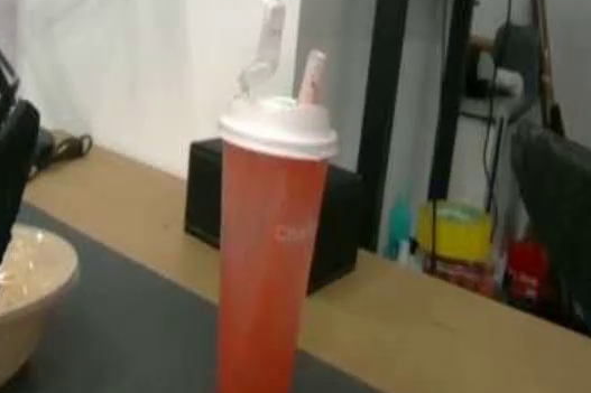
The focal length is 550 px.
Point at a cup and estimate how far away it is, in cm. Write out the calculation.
Location: (273, 246)
Opposite edges: (220, 242), (314, 243)
Span in the image = √((314 − 220)² + (243 − 242)²) = 94 px
Real span ≈ 6.9 cm
Distance = focal length × real span ÷ span in the image = 550 × 6.9 ÷ 94 = 40.4 cm
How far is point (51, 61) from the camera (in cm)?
116.0
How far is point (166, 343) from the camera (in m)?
0.52
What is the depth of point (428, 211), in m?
0.94
